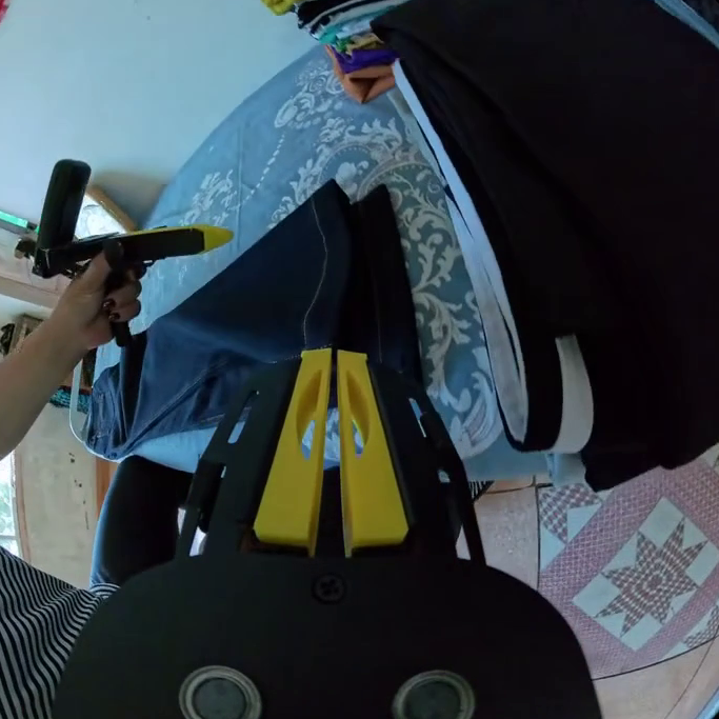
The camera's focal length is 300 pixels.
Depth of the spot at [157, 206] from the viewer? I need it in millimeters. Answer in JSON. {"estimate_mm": 1542}
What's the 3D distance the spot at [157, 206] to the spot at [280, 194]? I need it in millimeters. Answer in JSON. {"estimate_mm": 1527}
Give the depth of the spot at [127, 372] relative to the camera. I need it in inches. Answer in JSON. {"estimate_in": 39.8}
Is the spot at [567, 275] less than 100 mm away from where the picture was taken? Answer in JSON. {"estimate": false}
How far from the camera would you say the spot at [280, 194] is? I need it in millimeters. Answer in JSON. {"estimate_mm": 699}
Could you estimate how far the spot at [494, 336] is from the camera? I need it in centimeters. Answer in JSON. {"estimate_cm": 24.4}
